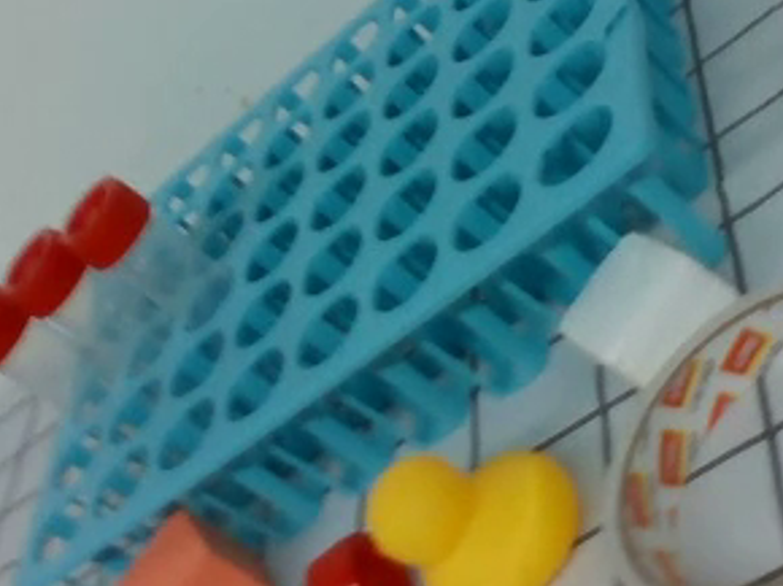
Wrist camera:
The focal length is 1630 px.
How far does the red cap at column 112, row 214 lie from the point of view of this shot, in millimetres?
537 millimetres
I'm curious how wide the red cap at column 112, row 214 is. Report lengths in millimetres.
29 millimetres
